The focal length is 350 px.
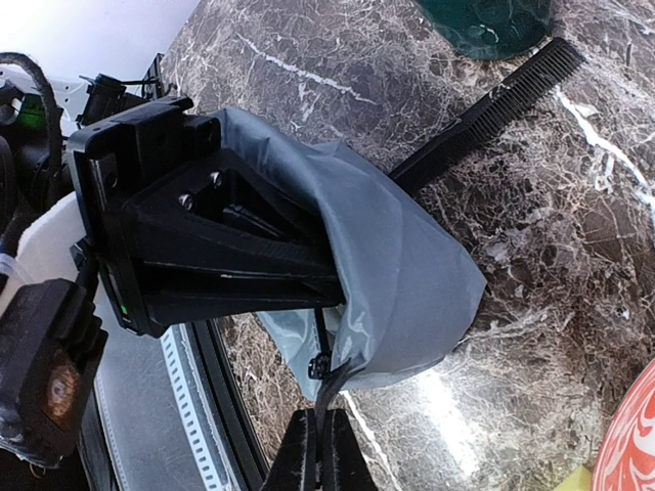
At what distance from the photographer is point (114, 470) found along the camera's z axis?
0.532 metres

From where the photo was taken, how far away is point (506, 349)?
162 millimetres

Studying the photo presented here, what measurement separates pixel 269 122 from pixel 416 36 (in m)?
0.157

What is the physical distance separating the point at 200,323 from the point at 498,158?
31.6cm

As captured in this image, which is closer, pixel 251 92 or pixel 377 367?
pixel 377 367

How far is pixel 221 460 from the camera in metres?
0.301

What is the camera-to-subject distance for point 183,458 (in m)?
0.347

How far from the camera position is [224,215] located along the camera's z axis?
14.5 cm

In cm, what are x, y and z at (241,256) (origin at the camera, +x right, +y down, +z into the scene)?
(-2.5, 0.3, 11.4)

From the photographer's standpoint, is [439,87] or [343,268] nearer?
[343,268]

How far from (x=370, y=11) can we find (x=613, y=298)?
0.276 m

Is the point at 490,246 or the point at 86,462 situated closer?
the point at 490,246

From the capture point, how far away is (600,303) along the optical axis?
13.2 cm

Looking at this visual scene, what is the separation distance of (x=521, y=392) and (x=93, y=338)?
0.633ft

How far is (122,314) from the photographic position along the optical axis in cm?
14.1

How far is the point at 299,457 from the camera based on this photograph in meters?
0.067

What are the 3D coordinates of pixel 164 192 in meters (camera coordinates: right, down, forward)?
(-0.055, -0.019, 0.118)

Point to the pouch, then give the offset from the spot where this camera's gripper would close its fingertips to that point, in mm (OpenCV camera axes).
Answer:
[409, 256], offset (34, -48, 33)

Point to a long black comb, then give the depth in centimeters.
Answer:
[491,107], 18.0 centimeters
